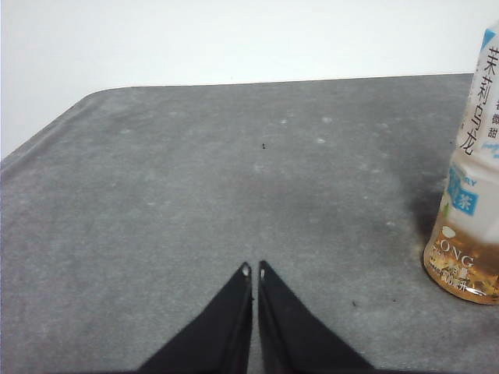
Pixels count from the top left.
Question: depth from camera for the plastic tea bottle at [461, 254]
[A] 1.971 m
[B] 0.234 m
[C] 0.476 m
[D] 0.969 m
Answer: [B] 0.234 m

